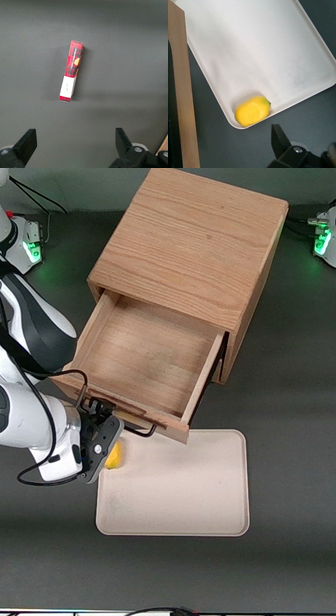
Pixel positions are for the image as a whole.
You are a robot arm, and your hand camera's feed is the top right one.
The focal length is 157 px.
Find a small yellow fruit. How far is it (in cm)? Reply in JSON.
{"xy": [252, 110], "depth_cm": 32.2}
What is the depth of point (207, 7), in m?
0.390
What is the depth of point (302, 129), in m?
0.344
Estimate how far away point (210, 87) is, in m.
0.390
